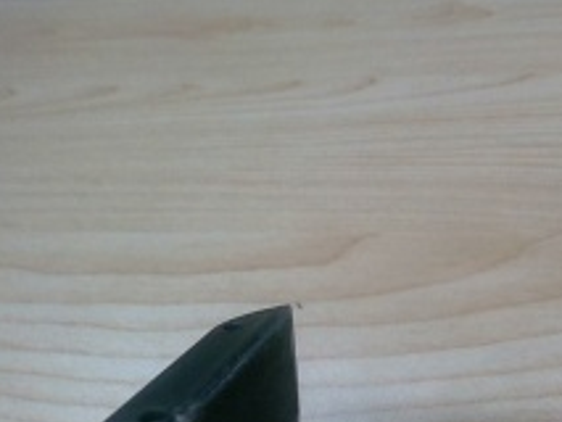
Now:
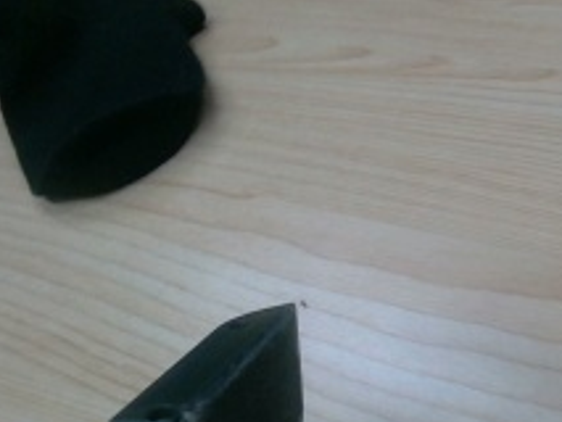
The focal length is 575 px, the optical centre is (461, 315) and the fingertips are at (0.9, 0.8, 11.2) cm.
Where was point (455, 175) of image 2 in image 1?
[201, 179]
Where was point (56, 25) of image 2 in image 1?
out of view
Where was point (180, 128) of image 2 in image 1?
out of view
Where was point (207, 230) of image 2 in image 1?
out of view
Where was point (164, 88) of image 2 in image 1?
out of view
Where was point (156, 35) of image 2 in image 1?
out of view
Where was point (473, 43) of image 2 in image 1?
[222, 69]
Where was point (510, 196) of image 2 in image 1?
[256, 188]
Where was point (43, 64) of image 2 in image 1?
out of view
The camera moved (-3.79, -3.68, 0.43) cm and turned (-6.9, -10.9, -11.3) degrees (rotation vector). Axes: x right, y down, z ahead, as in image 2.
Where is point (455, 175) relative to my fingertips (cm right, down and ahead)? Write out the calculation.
Match in image 1: (201, 179)
Lens distortion: small
Corrected for the turn = (201, 179) rotated by (6.9, 10.9, 11.3) degrees = (352, 77)
Shift in x = 352 - 455 = -103 px
Pixels from centre = 352 - 461 = -109 px
Depth = (focal length · move right - pixels from centre · move ahead) / shift = (575 · (-3.79) - (-109) · 0.43) / (-103) = (-2179.25 - (-46.87)) / (-103) = -2132.38 / (-103) = 20.7 cm
Right of the camera = (x - centre x) · depth / focal length = (455 - 461) · 20.7 / 575 = -0.2 cm
Down from the camera = (y - centre y) · depth / focal length = (175 - 315) · 20.7 / 575 = -5.0 cm
Offset = (right, down, depth) - fingertips = (-0.2, -5.0, 20.7) - (0.9, 0.8, 11.2) = (-1.1, -5.8, 9.5) cm
Between the fingers? no
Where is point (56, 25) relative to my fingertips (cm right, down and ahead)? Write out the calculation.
Match in image 1: out of view, so can't triangulate
Estimated depth ≈ 23.1 cm
Right of the camera ≈ -16.5 cm
Down from the camera ≈ -11.8 cm
Offset = (right, down, depth) - fingertips = (-16.5, -11.8, 23.1) - (0.9, 0.8, 11.2) = (-17.4, -12.6, 11.9) cm
Between the fingers? no
